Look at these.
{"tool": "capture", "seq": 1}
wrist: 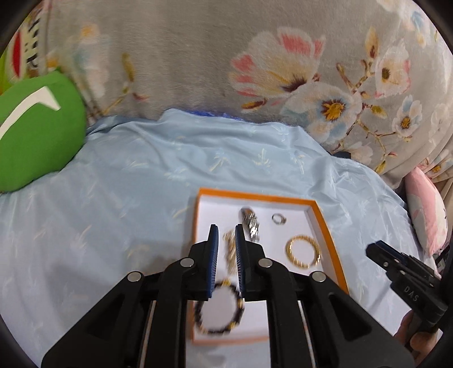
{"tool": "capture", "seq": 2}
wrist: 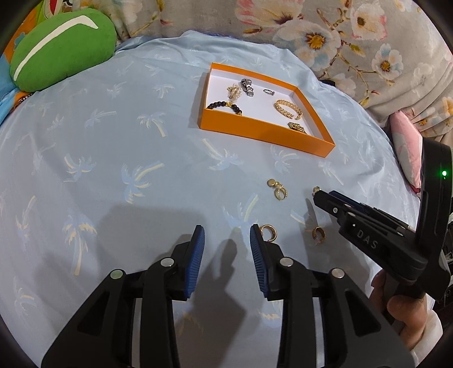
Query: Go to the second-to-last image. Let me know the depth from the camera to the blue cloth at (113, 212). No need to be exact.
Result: Close to 211 millimetres.
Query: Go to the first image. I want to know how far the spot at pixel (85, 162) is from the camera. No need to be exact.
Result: The camera is 250 millimetres from the spot at pixel (85, 162).
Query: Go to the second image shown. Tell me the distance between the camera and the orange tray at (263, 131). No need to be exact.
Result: I'd say 213 millimetres.
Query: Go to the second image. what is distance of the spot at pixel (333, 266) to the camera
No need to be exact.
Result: I'd say 147 millimetres.
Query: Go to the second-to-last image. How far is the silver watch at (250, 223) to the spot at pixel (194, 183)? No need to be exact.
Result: Approximately 119 millimetres.
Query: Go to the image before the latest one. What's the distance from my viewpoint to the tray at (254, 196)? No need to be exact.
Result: 269 millimetres or so.
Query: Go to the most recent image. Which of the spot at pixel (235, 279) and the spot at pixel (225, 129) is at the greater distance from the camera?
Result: I'd go with the spot at pixel (225, 129).
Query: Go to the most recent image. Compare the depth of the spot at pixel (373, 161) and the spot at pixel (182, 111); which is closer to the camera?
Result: The nearer one is the spot at pixel (182, 111).
